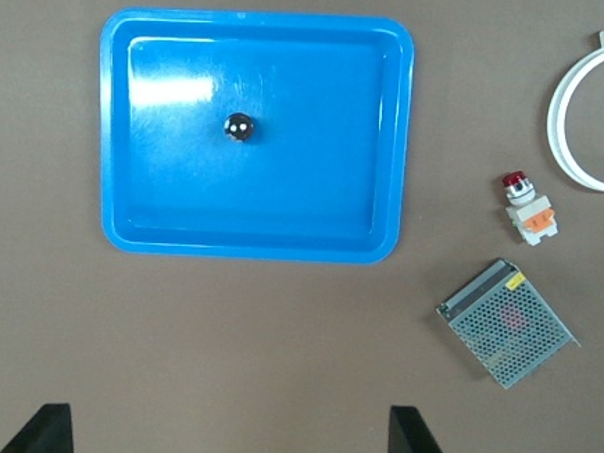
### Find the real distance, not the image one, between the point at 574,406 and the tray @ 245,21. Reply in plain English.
Straight line: 61.0 centimetres.

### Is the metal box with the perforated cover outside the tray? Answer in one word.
Yes

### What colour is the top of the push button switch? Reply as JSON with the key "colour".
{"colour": "red"}

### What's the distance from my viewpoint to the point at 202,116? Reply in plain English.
Close to 60.5 centimetres.

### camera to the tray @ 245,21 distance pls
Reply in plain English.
Close to 56.6 centimetres.

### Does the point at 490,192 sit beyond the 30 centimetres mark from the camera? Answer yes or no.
yes

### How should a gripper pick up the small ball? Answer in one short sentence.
Close the fingers gently around its middle from above so it doesn't roll away.

